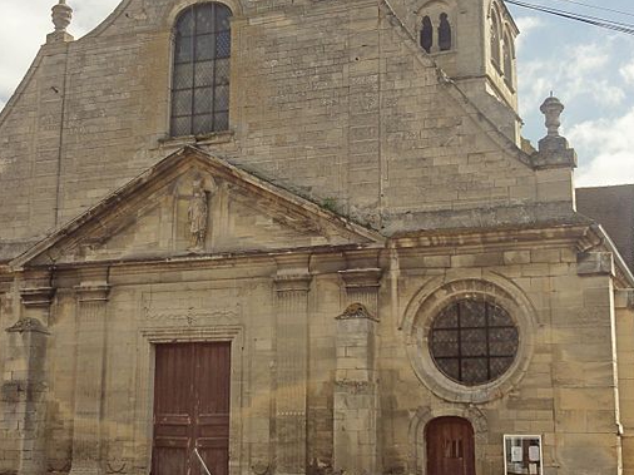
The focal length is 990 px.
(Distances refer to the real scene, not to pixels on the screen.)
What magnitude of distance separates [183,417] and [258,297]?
8.94 ft

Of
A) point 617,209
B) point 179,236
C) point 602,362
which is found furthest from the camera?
point 617,209

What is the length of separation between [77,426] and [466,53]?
15830 mm

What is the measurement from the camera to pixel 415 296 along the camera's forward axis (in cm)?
1718

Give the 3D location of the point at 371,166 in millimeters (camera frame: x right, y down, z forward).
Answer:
(998, -1311, 18045)

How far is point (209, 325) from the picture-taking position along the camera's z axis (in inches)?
730

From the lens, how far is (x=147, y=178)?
1909 cm

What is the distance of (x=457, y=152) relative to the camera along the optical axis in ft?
57.4

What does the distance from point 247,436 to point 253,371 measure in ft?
3.78

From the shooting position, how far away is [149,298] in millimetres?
19170

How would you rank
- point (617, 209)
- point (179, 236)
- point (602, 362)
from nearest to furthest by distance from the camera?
1. point (602, 362)
2. point (179, 236)
3. point (617, 209)

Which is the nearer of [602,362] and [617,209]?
[602,362]

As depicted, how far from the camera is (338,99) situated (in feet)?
61.3

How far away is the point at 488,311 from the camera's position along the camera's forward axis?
668 inches

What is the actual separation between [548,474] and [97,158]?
10.8 metres

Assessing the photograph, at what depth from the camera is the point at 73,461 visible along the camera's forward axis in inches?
750

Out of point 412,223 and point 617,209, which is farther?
point 617,209

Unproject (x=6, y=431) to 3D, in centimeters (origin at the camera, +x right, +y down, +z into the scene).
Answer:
(-595, 372, 1900)

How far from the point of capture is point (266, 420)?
17.7 m

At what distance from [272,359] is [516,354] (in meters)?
4.35

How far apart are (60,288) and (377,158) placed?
23.1 feet

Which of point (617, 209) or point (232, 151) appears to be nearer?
point (232, 151)

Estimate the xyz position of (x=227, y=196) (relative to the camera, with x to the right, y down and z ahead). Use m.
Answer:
(-1.71, -0.79, 18.77)
